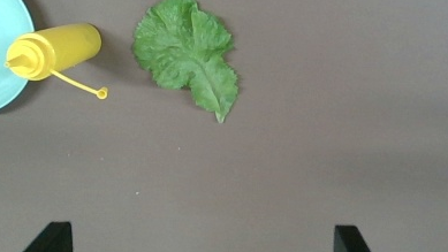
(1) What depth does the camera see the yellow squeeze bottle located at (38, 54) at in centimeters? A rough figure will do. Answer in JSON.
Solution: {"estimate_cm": 43}
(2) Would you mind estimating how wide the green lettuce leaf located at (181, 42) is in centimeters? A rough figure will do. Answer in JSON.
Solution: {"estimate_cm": 14}
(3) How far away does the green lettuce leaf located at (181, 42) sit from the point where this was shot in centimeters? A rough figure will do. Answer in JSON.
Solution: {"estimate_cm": 56}
